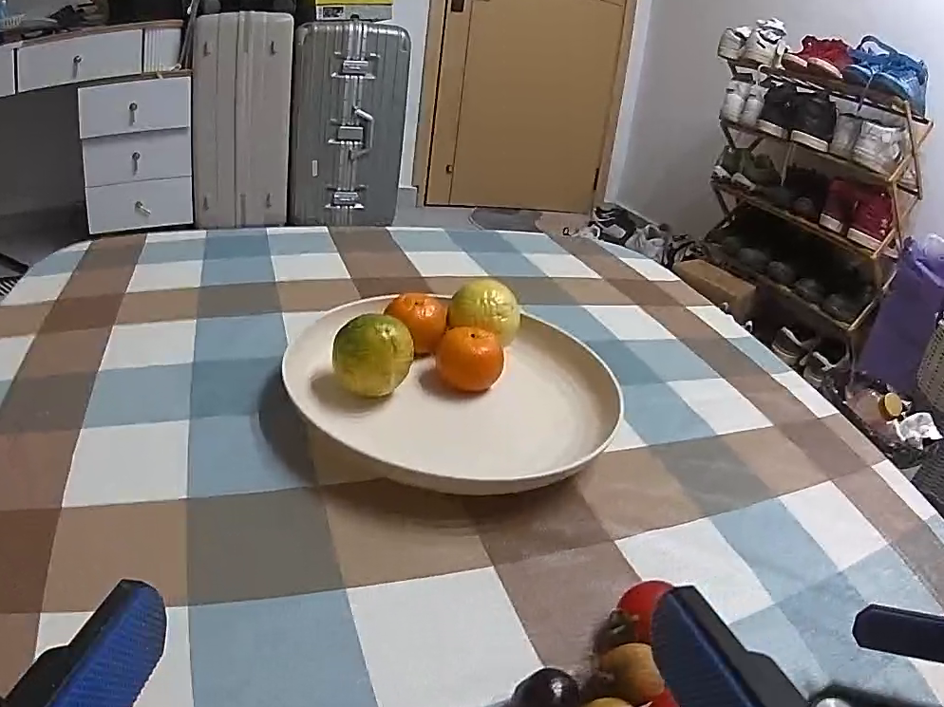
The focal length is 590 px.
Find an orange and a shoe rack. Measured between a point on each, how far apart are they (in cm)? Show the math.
Orange: pixel (471, 359), depth ≈ 34.0 cm
Shoe rack: pixel (877, 269), depth ≈ 116.4 cm
Gap across the image ≈ 128.9 cm
Depth gap = 116.4 − 34.0 = 82.4 cm
Distance = √(gap across the image² + depth gap²) = √(128.9² + 82.4²) = 153.0 cm
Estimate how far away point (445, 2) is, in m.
1.858
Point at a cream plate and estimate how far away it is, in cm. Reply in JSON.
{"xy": [551, 415], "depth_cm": 34.6}
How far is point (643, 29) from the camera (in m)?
2.067
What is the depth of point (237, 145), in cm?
155.7
